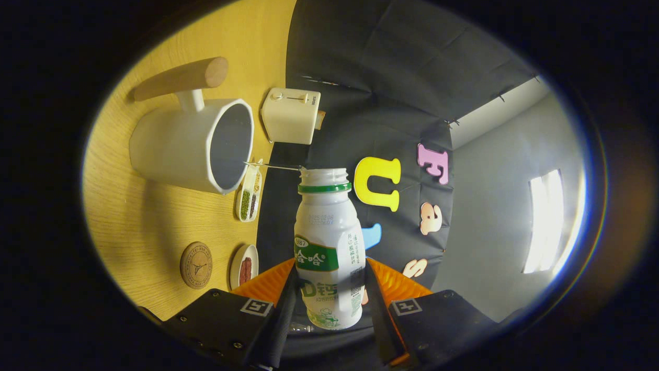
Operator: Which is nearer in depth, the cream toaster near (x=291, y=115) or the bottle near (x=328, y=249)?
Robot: That would be the bottle.
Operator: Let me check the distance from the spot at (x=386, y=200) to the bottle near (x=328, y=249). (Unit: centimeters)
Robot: About 88.1 cm, straight-line.
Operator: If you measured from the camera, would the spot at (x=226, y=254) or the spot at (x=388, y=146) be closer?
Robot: The spot at (x=226, y=254), it seems.
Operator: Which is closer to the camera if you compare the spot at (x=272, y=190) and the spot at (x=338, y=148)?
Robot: The spot at (x=272, y=190) is nearer the lens.
